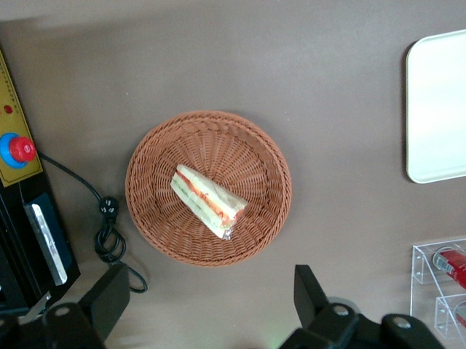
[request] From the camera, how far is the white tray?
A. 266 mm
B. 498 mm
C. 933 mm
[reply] B
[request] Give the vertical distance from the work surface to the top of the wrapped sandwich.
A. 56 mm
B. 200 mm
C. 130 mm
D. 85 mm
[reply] C
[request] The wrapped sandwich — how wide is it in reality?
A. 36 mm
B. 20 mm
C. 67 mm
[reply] C
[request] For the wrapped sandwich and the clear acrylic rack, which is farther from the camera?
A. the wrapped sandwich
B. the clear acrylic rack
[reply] B
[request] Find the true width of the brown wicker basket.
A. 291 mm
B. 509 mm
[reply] A
